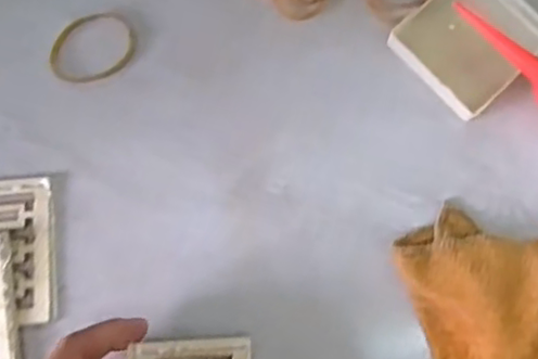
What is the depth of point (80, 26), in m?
0.409
